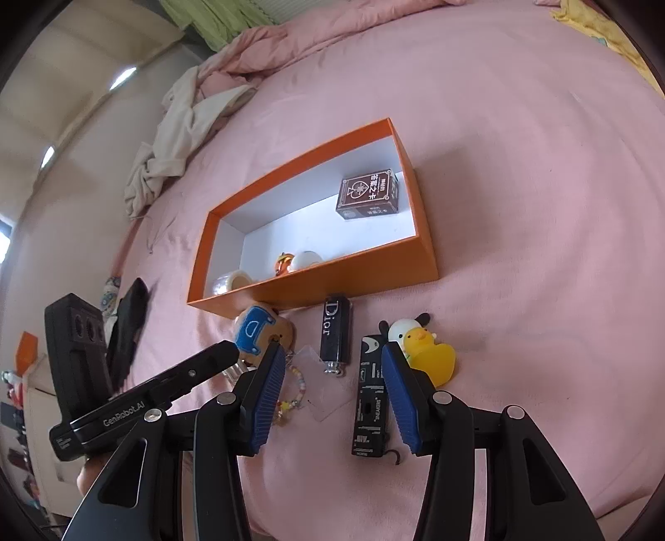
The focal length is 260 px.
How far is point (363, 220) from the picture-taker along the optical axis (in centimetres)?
23.5

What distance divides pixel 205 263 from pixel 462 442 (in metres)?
0.304

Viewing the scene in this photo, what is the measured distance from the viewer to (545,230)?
0.136 m

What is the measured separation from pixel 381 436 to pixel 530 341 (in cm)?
11.5

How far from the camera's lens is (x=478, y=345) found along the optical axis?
0.473ft

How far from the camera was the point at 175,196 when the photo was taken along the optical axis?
0.696 m

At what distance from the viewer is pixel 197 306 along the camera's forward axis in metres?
0.243

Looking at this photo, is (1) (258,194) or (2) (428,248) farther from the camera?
(1) (258,194)

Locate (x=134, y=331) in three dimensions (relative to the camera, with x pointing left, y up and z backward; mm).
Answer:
(442, -108, -446)

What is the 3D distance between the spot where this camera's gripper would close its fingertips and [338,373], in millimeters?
64

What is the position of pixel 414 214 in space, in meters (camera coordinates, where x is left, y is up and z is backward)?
(-0.048, 0.040, -0.139)

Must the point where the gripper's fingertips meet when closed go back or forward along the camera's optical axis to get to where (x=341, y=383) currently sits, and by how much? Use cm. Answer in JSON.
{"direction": "forward", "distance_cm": 6.0}

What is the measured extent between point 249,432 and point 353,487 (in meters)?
0.142

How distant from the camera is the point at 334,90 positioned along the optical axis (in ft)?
1.292

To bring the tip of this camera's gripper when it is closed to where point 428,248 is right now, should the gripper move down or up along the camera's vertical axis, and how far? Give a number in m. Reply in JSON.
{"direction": "up", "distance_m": 0.058}

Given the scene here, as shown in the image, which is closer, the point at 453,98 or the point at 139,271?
the point at 453,98

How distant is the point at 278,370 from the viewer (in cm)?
10.2

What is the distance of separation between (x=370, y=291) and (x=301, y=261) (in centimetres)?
6.3

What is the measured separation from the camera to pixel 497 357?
0.134m

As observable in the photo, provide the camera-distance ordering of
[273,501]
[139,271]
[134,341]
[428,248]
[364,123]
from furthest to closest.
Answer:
[139,271] → [134,341] → [364,123] → [273,501] → [428,248]

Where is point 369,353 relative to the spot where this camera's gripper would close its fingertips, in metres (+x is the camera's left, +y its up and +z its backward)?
(-0.026, -0.012, -0.044)

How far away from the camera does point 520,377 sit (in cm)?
11.9

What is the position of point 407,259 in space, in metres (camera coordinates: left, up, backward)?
(-0.046, 0.015, -0.149)

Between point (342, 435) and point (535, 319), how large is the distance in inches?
6.31

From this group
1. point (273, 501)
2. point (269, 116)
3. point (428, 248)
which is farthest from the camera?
point (269, 116)

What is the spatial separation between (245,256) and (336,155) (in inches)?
7.02

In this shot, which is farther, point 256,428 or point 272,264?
point 272,264
